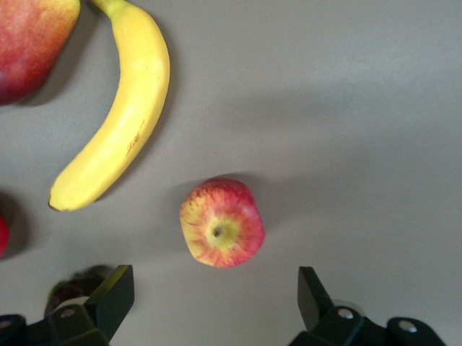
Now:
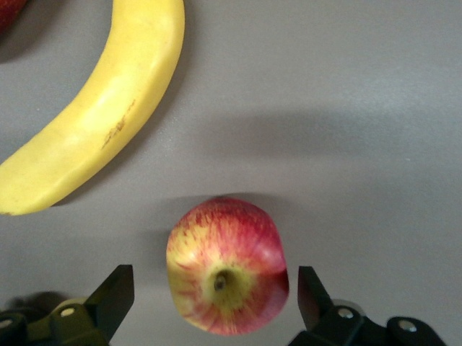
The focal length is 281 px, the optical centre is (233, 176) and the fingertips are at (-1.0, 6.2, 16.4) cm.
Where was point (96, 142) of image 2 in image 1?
[121, 151]
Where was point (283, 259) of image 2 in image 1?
[257, 212]
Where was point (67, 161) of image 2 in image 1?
[103, 167]
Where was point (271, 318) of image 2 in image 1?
[255, 252]
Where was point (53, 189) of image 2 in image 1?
[96, 187]
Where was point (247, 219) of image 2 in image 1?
[230, 189]
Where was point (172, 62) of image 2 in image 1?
[164, 89]
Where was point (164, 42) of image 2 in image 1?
[158, 78]
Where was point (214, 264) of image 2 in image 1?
[211, 220]
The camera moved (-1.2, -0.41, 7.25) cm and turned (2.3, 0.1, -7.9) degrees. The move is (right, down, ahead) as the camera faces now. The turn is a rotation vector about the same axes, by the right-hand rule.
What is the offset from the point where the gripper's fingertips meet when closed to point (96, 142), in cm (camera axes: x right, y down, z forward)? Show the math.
Same point in image 1: (121, 151)
Lens distortion: small
With the camera's turn undone = (121, 151) rotated by (-2.3, -0.1, 7.9) degrees = (125, 147)
Parallax in x = 125 - 96 = 29 px
Pixels from centre = 125 - 233 = -108 px
Depth = (focal length * move right - pixels from centre * move ahead) / parallax = (281 * (-1.2) - (-108) * 7.25) / 29 = (-337.2 - (-783)) / 29 = 445.8 / 29 = 15.4 cm
Right of the camera = (x - centre x) * depth / focal length = (96 - 233) * 15.4 / 281 = -7.5 cm
Down from the camera = (y - centre y) * depth / focal length = (142 - 176) * 15.4 / 281 = -1.9 cm
From the fingertips = (right, down, depth) - fingertips = (-7.5, -1.9, 15.4) - (-1.0, 6.2, 16.4) = (-6.5, -8.1, -1.0) cm
Between the fingers? no
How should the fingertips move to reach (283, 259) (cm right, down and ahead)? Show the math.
Same point in image 1: (257, 212)
Lens distortion: small
With the camera's turn undone = (257, 212) rotated by (-2.3, -0.1, 7.9) degrees = (251, 226)
Parallax in y = 226 - 259 = -33 px
Pixels from centre = 226 - 176 = 50 px
Depth = (focal length * move down - pixels from centre * move ahead) / parallax = (281 * (-0.41) - 50 * 7.25) / (-33) = (-115.21 - 362.5) / (-33) = -477.71 / (-33) = 14.5 cm
Right of the camera = (x - centre x) * depth / focal length = (283 - 233) * 14.5 / 281 = 2.6 cm
Down from the camera = (y - centre y) * depth / focal length = (259 - 176) * 14.5 / 281 = 4.3 cm
From the fingertips = (right, down, depth) - fingertips = (2.6, 4.3, 14.5) - (-1.0, 6.2, 16.4) = (3.6, -1.9, -1.9) cm
Between the fingers? no
